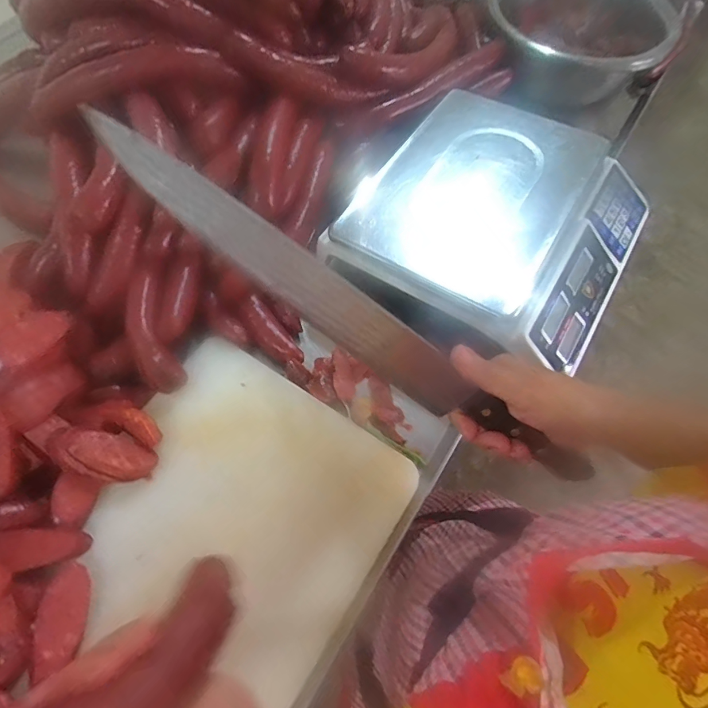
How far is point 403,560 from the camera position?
45.1 cm

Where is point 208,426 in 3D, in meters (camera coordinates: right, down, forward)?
(-0.159, 0.079, 0.459)

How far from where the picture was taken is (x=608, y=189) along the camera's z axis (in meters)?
0.554

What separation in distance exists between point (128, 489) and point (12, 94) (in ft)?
2.011

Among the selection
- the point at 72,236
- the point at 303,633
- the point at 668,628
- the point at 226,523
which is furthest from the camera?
the point at 72,236

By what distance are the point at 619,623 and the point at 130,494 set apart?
16.69 inches

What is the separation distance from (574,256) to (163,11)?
561 millimetres

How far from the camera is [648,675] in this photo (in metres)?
0.167

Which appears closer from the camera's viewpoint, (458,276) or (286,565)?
(286,565)

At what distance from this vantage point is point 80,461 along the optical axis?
0.410 m

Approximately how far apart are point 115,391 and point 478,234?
0.487 metres

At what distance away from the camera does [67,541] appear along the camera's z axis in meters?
0.398

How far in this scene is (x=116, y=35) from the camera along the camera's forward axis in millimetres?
505

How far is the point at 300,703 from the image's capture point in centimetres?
35.2

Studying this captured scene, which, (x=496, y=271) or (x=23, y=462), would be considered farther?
(x=496, y=271)

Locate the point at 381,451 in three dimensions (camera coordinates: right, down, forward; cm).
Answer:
(2.9, 10.4, 44.8)

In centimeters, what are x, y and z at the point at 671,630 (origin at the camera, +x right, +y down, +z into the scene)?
(12.8, 11.1, 16.9)

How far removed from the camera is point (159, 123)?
45.7 centimetres

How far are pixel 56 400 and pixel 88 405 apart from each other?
0.031 metres

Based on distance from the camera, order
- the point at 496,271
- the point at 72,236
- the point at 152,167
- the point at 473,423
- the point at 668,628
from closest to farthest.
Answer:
the point at 668,628 < the point at 152,167 < the point at 473,423 < the point at 72,236 < the point at 496,271

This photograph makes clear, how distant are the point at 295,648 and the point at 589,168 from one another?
0.618 metres

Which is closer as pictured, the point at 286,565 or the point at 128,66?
the point at 286,565

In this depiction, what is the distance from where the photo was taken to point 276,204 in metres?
0.482
